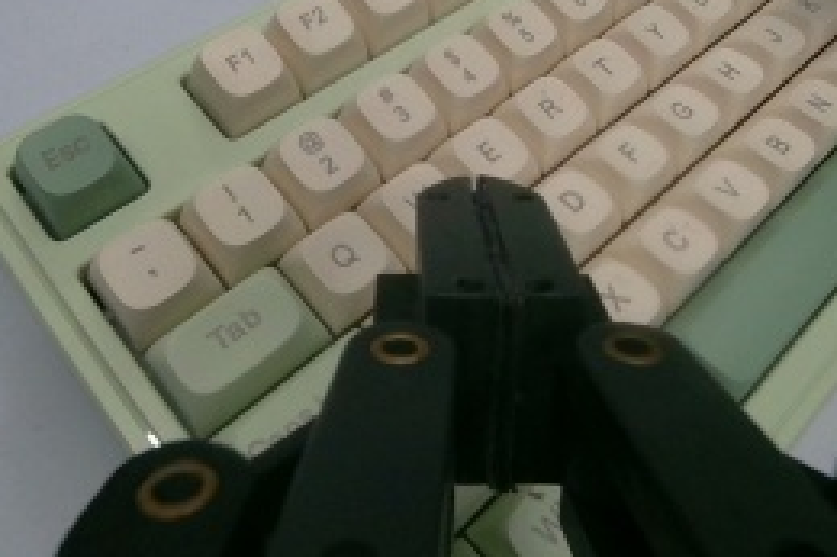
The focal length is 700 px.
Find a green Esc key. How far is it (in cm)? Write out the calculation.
Pixel: (78, 178)
Endpoints: (47, 127), (102, 218)
Apparent size = sqrt((102 - 47)^2 + (218 - 127)^2) = 106 px
Actual size: about 1.9 cm
Distance from the camera = focal length * actual size / apparent size = 700 * 1.9 / 106 = 12.5 cm
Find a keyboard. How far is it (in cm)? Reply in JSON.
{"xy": [632, 43], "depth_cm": 16.5}
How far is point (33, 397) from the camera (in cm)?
14.0
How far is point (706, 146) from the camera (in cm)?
15.4
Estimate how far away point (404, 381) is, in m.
0.065
